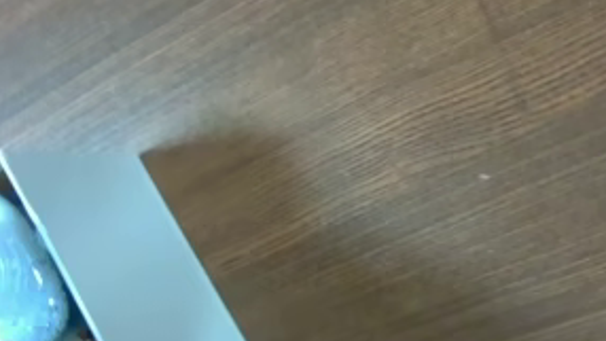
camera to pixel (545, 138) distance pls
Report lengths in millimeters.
roughly 331mm

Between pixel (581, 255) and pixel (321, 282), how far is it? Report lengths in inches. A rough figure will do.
roughly 5in

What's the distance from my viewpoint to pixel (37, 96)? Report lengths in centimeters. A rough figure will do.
roughly 45cm

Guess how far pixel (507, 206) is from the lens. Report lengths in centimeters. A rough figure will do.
roughly 34cm

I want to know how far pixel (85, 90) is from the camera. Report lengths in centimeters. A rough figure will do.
roughly 44cm

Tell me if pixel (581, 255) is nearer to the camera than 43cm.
yes

